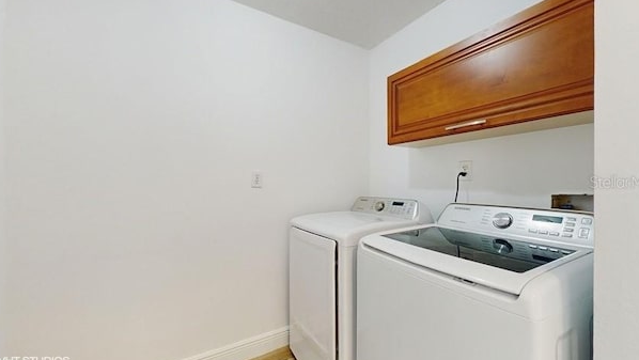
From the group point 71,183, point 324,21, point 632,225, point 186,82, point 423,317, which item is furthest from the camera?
point 324,21

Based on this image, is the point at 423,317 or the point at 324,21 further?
the point at 324,21

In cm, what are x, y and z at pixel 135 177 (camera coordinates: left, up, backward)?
(97, 1, -135)

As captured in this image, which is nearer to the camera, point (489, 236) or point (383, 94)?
point (489, 236)

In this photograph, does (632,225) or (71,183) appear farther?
(71,183)

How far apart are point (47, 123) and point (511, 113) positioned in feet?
6.72

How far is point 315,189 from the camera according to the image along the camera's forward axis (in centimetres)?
192

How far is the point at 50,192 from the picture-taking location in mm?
1188

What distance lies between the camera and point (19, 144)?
1.14m

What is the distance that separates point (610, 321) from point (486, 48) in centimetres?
108

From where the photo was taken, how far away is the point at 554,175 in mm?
1222

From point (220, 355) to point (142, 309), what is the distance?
0.54 m

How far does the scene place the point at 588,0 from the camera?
0.88m

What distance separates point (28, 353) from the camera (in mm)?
1151

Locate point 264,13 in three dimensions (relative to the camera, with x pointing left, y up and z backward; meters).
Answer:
(0.37, 1.12, -1.74)

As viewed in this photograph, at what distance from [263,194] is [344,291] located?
32.7 inches

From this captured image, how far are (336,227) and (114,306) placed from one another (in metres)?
1.19

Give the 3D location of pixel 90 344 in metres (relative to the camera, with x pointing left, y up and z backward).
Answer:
(1.12, -0.81, -1.26)

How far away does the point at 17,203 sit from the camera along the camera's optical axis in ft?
3.72

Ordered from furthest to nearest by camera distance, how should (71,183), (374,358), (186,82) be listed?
(186,82), (71,183), (374,358)

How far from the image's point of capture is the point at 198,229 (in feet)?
4.93

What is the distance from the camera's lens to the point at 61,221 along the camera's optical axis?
121cm

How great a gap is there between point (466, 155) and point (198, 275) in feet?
5.76
